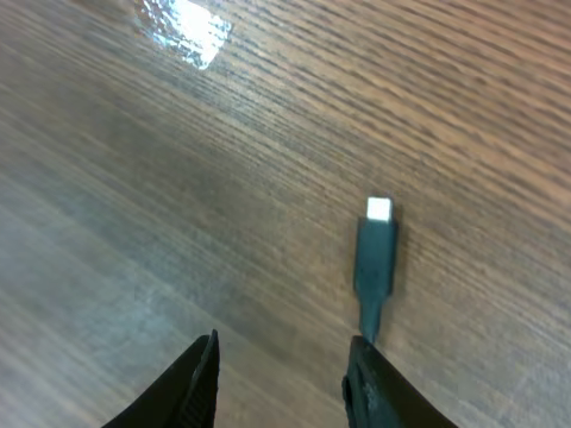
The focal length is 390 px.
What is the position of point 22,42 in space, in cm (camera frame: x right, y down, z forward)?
(-10.4, -6.8, 15.0)

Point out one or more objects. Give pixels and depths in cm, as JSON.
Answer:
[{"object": "charger", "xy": [375, 257], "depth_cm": 11.9}]

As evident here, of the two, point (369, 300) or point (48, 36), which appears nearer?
point (369, 300)

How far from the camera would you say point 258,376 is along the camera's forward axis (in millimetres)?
135

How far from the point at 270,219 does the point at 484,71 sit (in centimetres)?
7.8

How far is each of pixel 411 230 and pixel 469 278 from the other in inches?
0.87

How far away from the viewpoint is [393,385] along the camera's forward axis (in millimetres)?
68

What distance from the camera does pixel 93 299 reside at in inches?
5.94

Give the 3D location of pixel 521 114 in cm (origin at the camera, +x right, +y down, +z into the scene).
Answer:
(6.7, -2.8, 10.9)

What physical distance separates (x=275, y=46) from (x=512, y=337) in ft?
0.378

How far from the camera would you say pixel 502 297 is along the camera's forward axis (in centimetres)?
11.3

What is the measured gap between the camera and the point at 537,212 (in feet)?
0.358

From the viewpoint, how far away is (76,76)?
0.145 meters

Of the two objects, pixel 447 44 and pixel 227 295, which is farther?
pixel 227 295

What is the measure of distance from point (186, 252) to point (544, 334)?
0.116m

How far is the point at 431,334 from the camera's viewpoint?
0.119 metres

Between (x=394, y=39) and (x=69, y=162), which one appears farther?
(x=69, y=162)

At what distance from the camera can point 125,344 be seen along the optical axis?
5.85 inches
